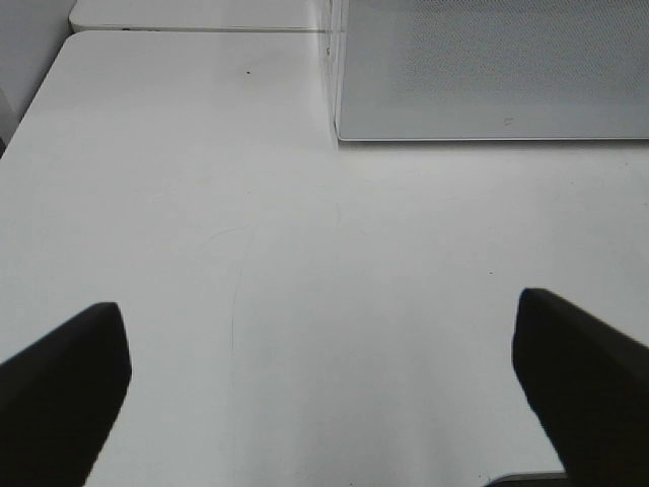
What's the 3D distance the spot at [581, 31] to the spot at [444, 95], in metres?

approx 0.127 m

Which sits closer to the camera, the spot at [581, 31] or the spot at [21, 48], in this frame?

the spot at [581, 31]

The spot at [505, 58] is how far from the spot at [116, 230], in metres?

Around 0.389 m.

Kindly provide the distance between the spot at [510, 395] and the spot at [155, 322]. I need it in metres.

Approximately 0.271 m.

Range to the spot at [510, 395], in metres?

0.360 m from the camera.

